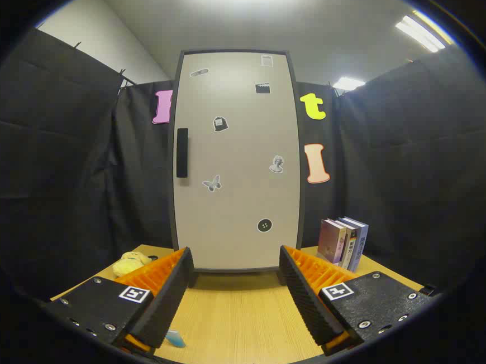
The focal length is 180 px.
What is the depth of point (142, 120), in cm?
104.1
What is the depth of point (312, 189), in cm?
116.4
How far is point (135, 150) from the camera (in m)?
1.012
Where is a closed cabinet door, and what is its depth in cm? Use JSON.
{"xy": [236, 160], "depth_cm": 45.8}
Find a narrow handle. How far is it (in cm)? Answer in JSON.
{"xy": [181, 153], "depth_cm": 44.1}
